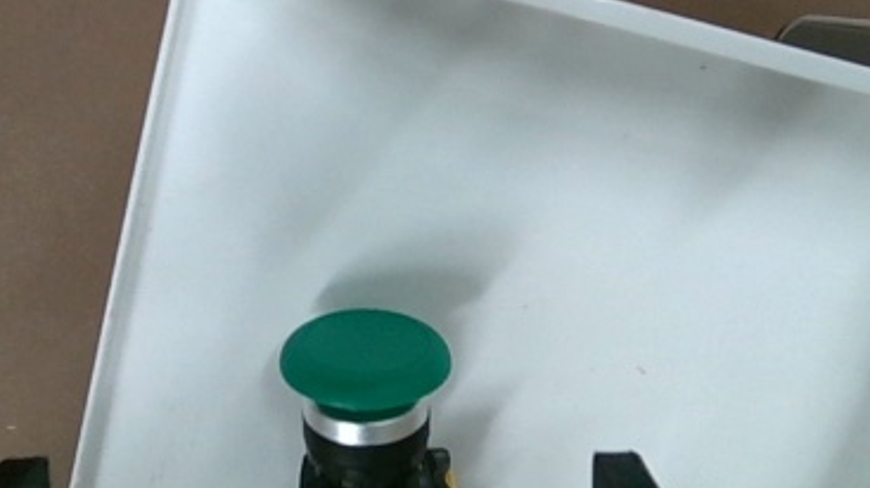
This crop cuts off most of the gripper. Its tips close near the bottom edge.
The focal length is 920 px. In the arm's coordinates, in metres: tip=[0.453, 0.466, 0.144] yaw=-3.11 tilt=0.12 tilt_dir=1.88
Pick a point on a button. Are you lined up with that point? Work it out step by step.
Button: at (370, 474)
Where the gripper would land: (325, 366)
Error right in the picture ~ 0.009 m
Error up in the picture ~ -0.025 m
Picture right, in the arm's axes = (cos(yaw), sin(yaw)) = (cos(-3.11), sin(-3.11)) = (-1.000, -0.032)
Picture up, in the arm's axes = (-sin(yaw), cos(yaw)) = (0.032, -1.000)
Move = error right * picture right + error up * picture up = 0.009 * (-1.000, -0.032) + (-0.025) * (0.032, -1.000) = (-0.010, 0.025) m
Goal = tip + move = (0.453, 0.466) + (-0.010, 0.025) = (0.443, 0.491) m
Length of the move = sqrt((-0.010)**2 + 0.025**2) = 0.027 m
Lined up (within 0.02 m)? 0.027 >= 0.02, so no
